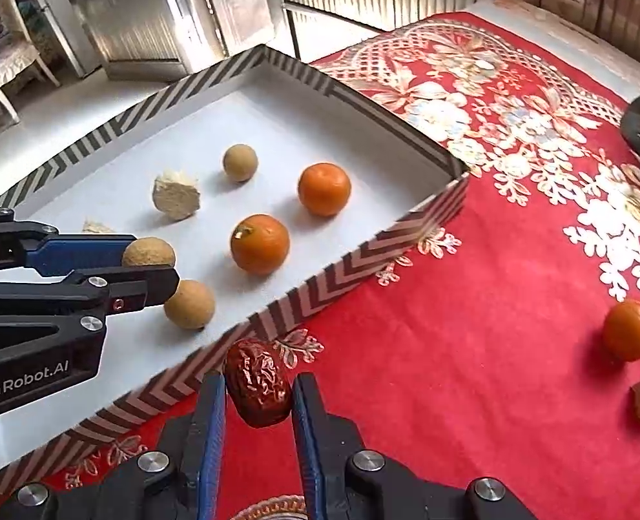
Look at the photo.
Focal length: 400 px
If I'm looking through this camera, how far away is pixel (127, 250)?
Somewhere near 16.4 cm.

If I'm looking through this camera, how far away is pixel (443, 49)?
Somewhere near 35.5 cm.

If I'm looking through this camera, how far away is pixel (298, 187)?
Somewhere near 23.3 cm.

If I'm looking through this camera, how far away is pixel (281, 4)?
Somewhere near 101.0 cm.

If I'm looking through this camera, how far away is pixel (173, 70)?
Somewhere near 184.3 cm.

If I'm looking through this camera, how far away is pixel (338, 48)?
Somewhere near 99.4 cm.

